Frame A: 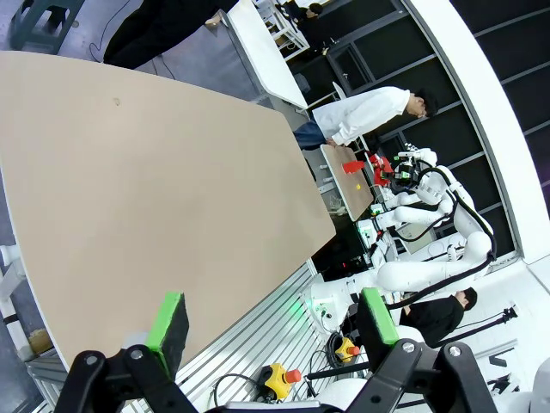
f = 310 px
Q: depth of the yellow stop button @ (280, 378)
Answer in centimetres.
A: It's about 75.6 centimeters away.
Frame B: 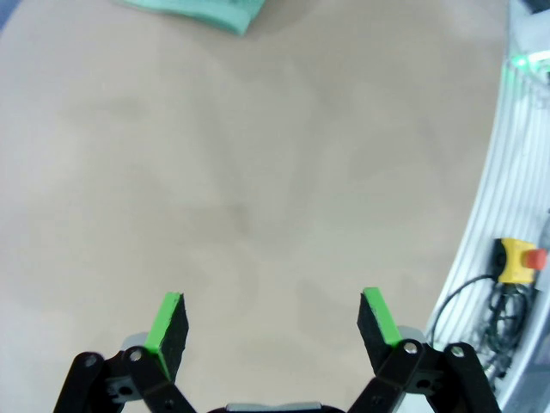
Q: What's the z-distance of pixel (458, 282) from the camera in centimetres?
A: It's about 47.3 centimeters away.
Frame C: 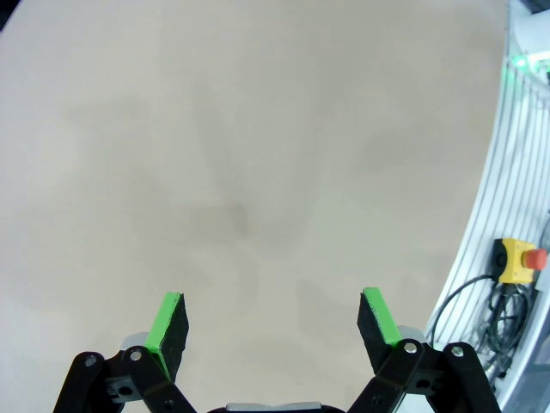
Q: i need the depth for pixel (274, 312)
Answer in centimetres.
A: About 28.3 centimeters from the camera.
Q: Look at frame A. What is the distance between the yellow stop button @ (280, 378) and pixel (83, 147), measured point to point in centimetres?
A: Straight line: 71.6 centimeters.
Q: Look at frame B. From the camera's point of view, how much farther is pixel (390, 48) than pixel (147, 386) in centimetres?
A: 20.9 centimeters more distance.
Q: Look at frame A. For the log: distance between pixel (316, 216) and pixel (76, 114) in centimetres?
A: Around 92.4 centimeters.
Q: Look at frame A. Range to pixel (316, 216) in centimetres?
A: 119.6 centimeters from the camera.
